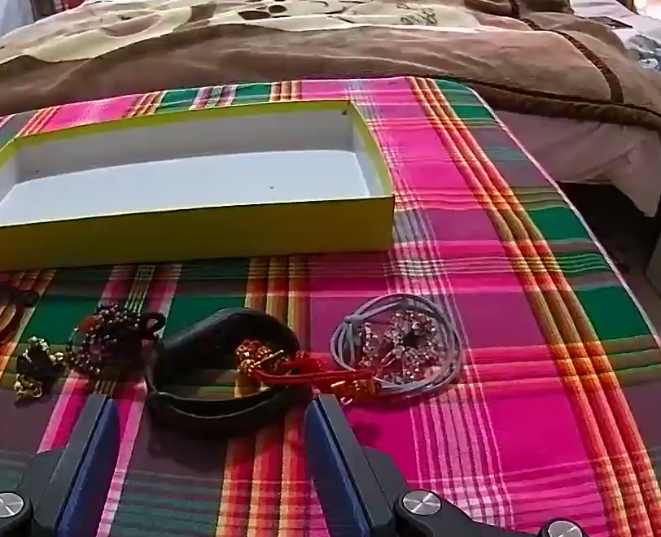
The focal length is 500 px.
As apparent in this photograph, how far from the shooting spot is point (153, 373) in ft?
0.606

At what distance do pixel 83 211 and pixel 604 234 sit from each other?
118.8 cm

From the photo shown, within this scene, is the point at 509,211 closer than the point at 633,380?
No

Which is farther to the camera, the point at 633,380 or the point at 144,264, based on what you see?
the point at 144,264

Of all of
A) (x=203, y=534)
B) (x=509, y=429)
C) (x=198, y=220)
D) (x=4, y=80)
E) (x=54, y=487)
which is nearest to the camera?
(x=54, y=487)

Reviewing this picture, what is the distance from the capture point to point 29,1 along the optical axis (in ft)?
7.022

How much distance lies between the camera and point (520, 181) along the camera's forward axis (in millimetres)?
338

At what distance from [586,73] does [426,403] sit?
2.894 ft

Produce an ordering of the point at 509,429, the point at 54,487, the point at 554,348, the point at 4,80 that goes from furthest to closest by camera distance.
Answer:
1. the point at 4,80
2. the point at 554,348
3. the point at 509,429
4. the point at 54,487

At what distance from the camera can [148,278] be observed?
251mm

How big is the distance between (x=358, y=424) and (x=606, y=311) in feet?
0.492

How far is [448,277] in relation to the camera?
256 mm

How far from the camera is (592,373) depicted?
205 mm

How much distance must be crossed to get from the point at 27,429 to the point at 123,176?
22.2 cm

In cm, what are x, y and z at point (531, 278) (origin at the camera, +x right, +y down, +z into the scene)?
(11.0, 0.5, 25.6)

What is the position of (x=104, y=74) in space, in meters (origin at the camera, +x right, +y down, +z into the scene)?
(-0.384, -0.353, 0.777)

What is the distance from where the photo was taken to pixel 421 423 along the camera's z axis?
7.34 inches

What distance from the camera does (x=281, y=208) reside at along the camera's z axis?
0.247 meters

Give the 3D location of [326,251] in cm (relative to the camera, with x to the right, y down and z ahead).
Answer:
(-0.2, -0.9, 26.8)

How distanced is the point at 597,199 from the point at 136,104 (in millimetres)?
1110

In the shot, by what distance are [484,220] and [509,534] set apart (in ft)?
0.780

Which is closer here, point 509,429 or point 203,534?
point 203,534

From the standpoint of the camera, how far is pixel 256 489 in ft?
0.530
